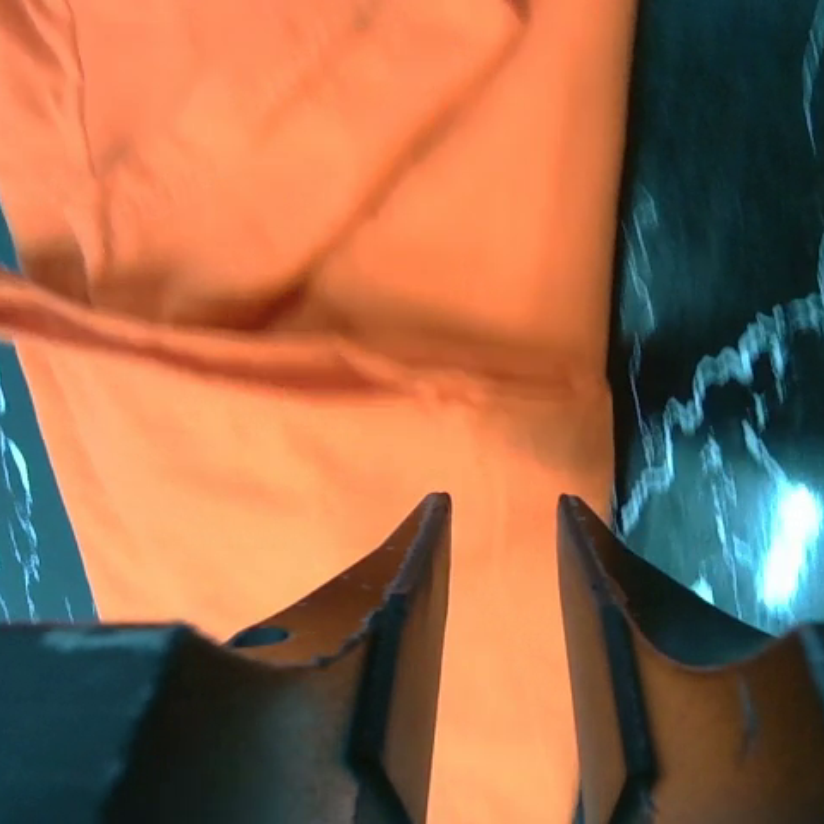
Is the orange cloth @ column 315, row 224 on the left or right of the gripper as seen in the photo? Left.
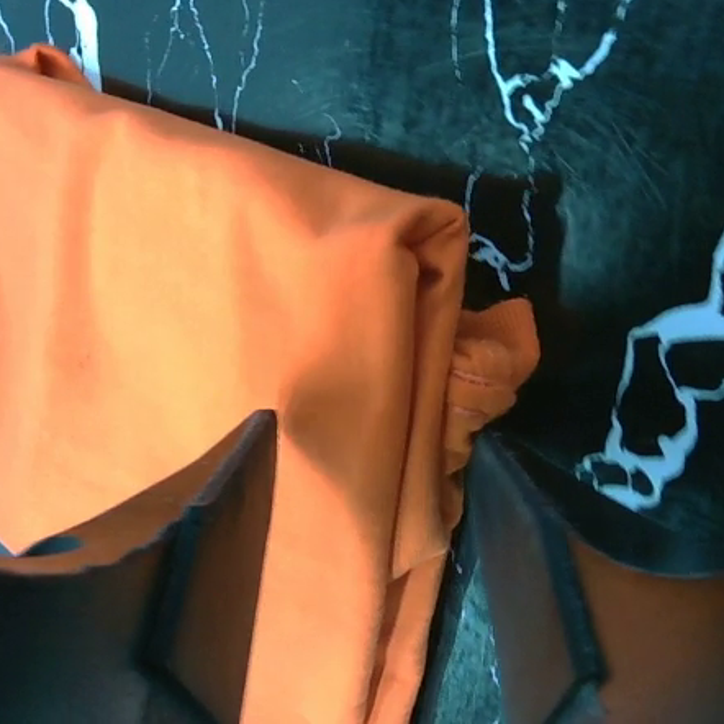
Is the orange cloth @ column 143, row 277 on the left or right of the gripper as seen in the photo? Left.
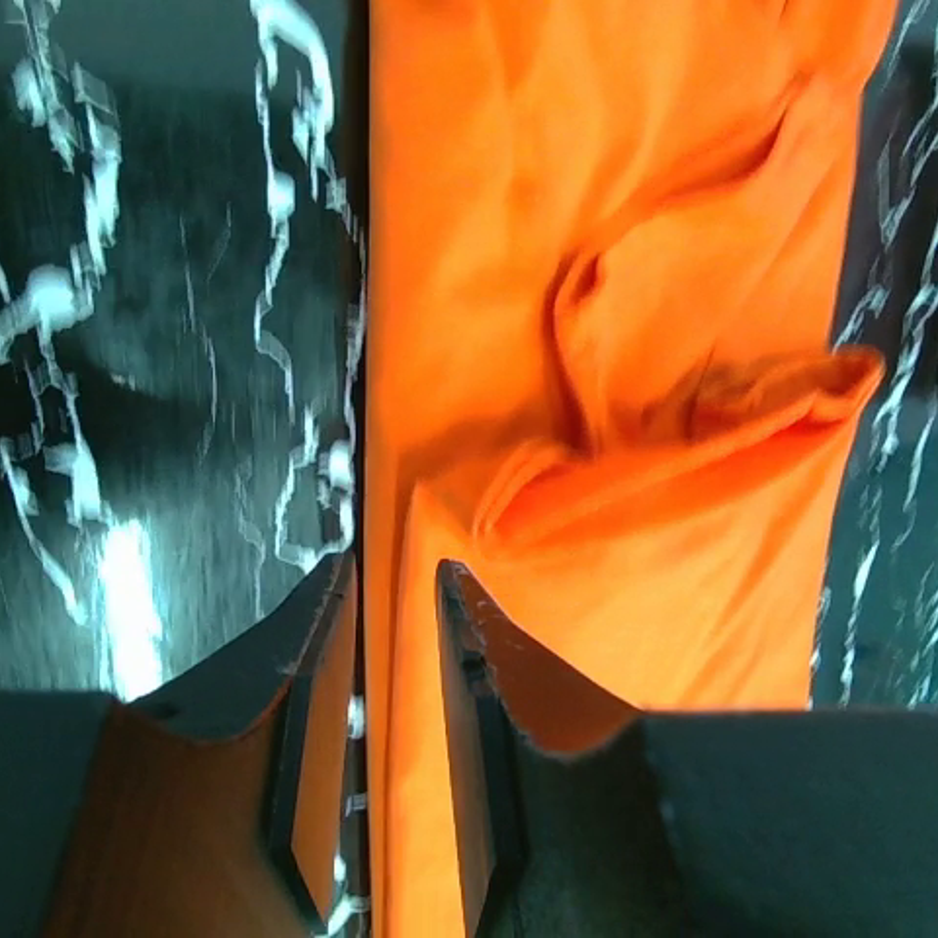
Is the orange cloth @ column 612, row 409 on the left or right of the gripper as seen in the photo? Right.
